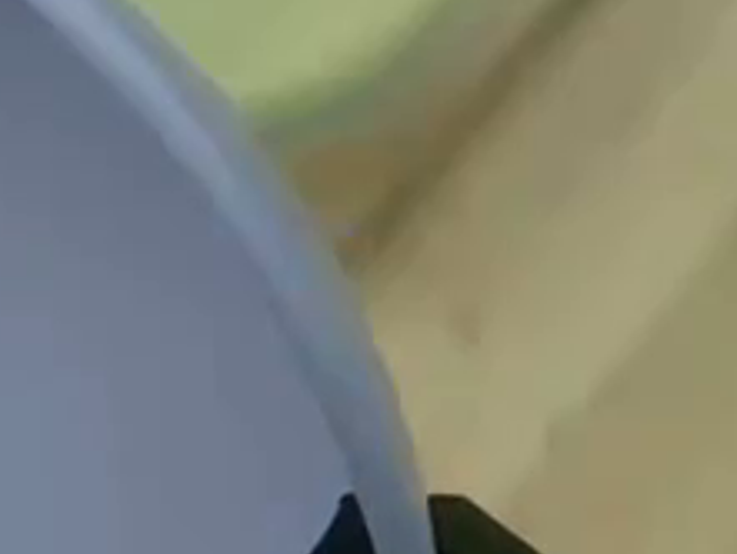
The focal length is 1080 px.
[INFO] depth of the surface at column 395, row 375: 403 mm
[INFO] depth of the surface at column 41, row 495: 131 mm
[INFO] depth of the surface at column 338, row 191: 373 mm
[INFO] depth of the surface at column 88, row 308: 121 mm
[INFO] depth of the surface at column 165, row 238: 114 mm
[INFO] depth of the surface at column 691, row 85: 423 mm
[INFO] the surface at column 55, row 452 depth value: 129 mm
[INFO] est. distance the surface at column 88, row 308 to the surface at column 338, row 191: 255 mm
